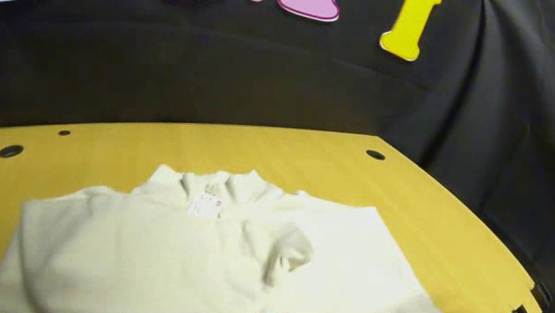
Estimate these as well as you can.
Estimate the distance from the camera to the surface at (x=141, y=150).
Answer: around 49.0 cm
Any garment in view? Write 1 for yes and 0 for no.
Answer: 1
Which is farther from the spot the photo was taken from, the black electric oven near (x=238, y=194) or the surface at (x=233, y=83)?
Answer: not in frame
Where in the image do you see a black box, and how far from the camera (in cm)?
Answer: can't see any black box
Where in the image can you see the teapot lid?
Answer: not in the image
